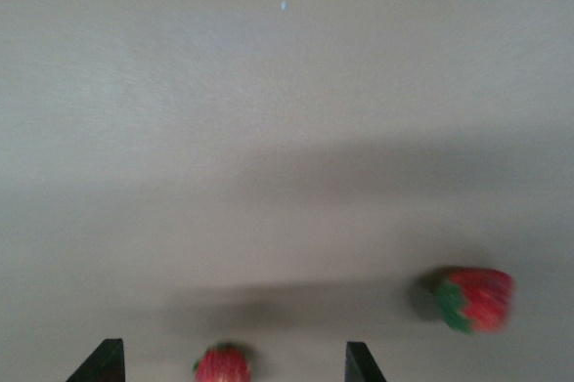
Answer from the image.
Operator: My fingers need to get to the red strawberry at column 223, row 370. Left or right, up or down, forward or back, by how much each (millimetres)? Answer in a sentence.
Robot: You'd move 11 mm to the left, 35 mm down and 43 mm forward.
